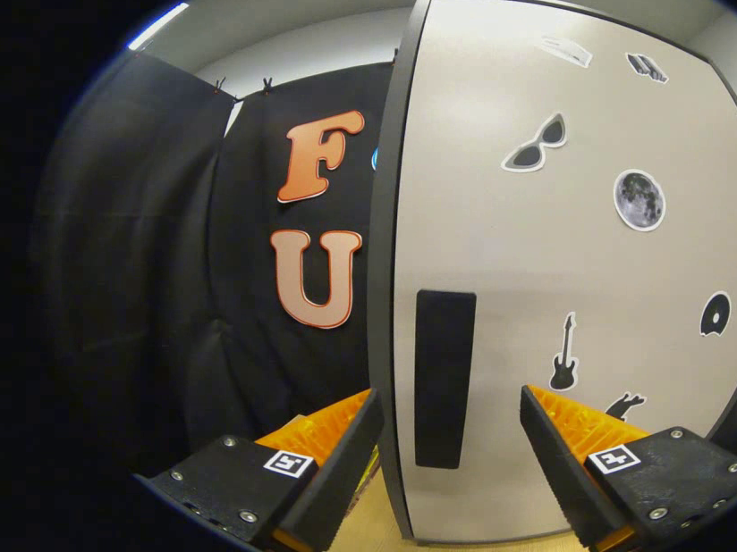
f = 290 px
* **more remote of point x=237, y=294 and point x=368, y=84:** point x=237, y=294
* **distance camera to point x=243, y=181:** 35.6 inches
* **sensor-to-point x=310, y=373 distance:** 34.4 inches
* **sensor-to-point x=345, y=72 distance:** 30.5 inches
* **camera range to point x=296, y=194:** 33.0 inches
* **est. distance point x=368, y=84 to point x=296, y=194:** 18.1 inches
* **d(point x=310, y=373, point x=237, y=294):** 15.0 inches
